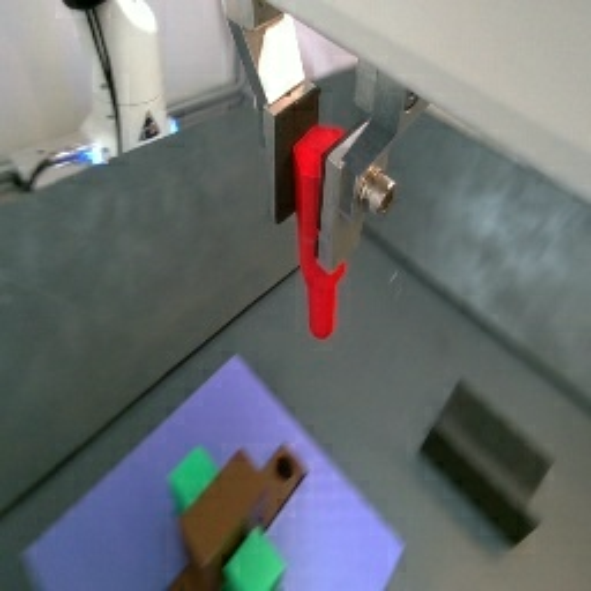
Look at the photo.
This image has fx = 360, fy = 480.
does the surface at (195,70) sit further than 240 centimetres away from the lens
(Y/N) N
ok so the surface at (21,294) and the surface at (465,379), which one is further away from the camera in this shot the surface at (465,379)
Identify whichever of the surface at (123,28) and the surface at (245,455) lies farther from the camera. the surface at (123,28)
What's the distance to the surface at (259,534) from the camera position? Roughly is fine. 27 centimetres
How far is the surface at (195,70) located from the surface at (465,379)? Roughly is fine. 90 centimetres
Are the camera and the surface at (425,437) separated by more than 30 centimetres? (Y/N) Y
